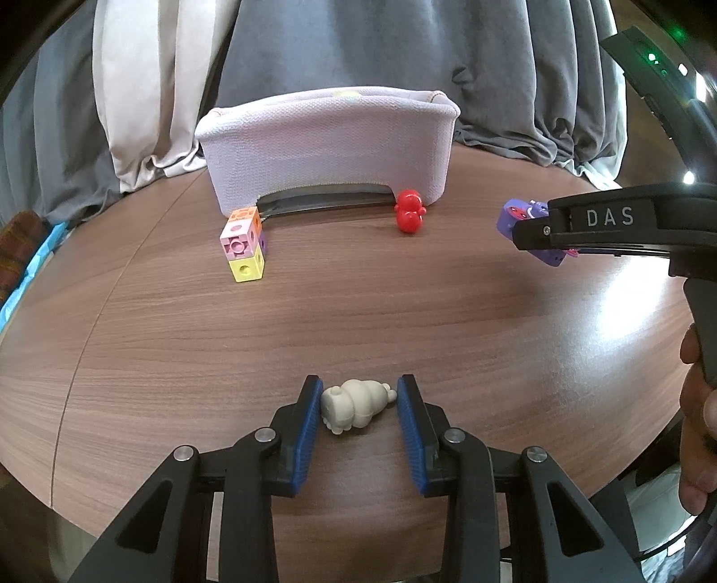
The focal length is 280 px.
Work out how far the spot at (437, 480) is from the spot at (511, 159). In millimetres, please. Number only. 587
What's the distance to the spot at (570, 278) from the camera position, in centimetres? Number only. 18.5
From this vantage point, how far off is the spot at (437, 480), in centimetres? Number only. 6.0
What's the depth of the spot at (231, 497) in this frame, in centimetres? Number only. 4.8
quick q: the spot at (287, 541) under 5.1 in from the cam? yes
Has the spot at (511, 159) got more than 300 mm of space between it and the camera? yes
